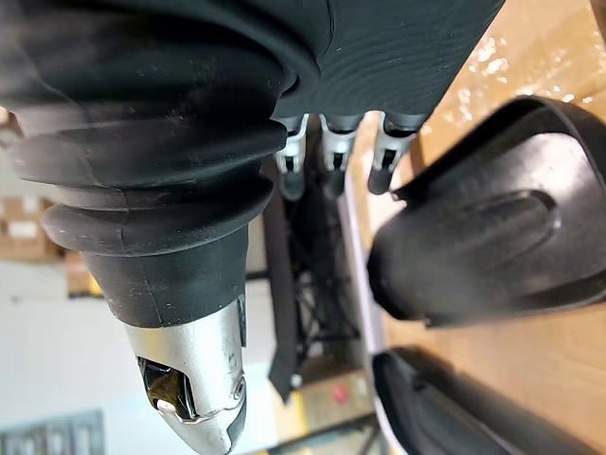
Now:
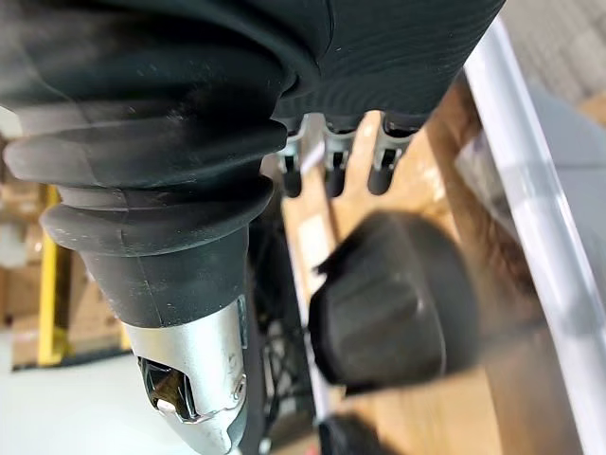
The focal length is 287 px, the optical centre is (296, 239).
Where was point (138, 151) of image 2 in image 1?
on the gripper
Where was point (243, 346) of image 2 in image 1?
on the gripper
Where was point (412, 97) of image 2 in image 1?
on the gripper
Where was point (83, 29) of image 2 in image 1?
on the gripper
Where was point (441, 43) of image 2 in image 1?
on the gripper
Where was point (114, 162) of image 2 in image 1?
on the gripper
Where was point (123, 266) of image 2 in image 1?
on the gripper
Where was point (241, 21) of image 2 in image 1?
on the gripper
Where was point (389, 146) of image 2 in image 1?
on the gripper
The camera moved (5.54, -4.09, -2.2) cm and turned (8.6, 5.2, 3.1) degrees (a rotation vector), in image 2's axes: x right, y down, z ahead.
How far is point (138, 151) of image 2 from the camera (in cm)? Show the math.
Same point in image 1: it moves with the camera, so can't triangulate
Depth ≈ 4.8 cm
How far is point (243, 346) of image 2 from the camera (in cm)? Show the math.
Same point in image 1: it moves with the camera, so can't triangulate
Depth ≈ 9.8 cm
